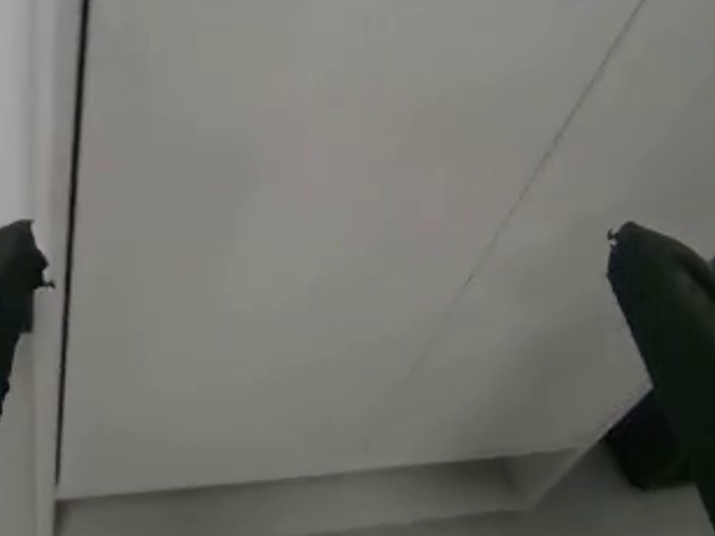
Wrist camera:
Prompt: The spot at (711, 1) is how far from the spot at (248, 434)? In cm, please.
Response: 44.0

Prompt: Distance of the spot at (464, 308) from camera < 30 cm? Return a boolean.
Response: false

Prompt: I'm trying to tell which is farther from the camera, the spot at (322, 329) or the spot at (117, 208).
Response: spot at (322, 329)

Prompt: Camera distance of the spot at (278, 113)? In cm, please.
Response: 38.8

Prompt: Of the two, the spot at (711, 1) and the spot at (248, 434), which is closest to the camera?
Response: spot at (711, 1)

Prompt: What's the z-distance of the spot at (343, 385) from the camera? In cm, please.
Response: 61.6

